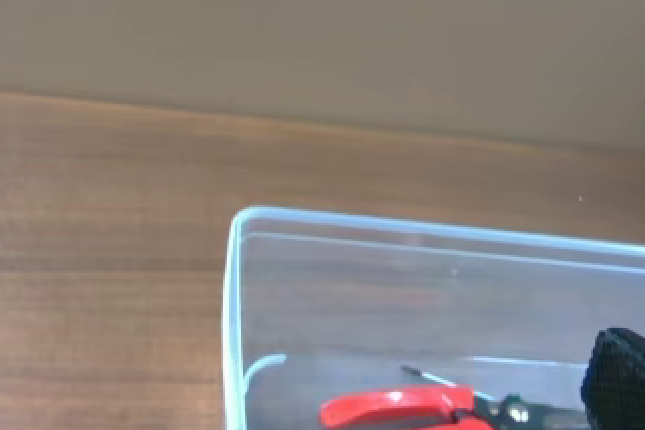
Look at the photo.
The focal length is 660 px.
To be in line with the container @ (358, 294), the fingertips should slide 46 mm right.
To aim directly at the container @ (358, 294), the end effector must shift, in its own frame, down.
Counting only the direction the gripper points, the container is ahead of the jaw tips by 241 mm.
